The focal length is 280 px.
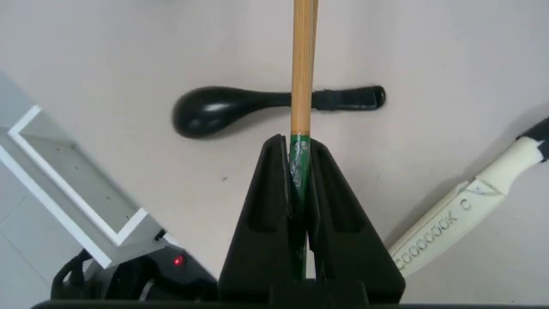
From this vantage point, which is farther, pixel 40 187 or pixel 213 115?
pixel 40 187

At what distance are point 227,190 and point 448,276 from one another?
179 millimetres

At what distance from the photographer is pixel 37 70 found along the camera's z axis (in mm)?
249

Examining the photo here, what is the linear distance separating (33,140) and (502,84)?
0.755m

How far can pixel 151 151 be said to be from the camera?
0.755 feet

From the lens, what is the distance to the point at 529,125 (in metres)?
0.229

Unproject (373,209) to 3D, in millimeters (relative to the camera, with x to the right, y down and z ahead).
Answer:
(78, 44, 218)

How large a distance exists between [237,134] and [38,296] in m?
1.218

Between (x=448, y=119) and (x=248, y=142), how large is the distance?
0.552 ft

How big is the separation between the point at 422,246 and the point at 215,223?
155mm

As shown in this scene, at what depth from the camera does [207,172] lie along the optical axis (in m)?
0.226

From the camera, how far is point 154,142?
23.2 cm

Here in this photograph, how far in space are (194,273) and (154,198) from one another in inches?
24.96

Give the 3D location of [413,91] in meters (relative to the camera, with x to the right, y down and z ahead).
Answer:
(0.120, -0.053, 0.238)

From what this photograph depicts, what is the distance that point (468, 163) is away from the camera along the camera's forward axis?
0.224 m

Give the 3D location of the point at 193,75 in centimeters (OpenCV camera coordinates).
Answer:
(-7.0, -6.7, 24.4)

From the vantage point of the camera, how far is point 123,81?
0.801ft

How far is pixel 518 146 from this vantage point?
212 mm

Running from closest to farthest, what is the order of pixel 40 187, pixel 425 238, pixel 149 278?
pixel 425 238 < pixel 40 187 < pixel 149 278

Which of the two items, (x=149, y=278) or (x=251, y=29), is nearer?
(x=251, y=29)

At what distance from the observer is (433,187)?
0.220 m

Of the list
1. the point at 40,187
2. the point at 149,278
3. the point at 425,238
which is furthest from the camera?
the point at 149,278

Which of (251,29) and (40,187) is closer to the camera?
(251,29)
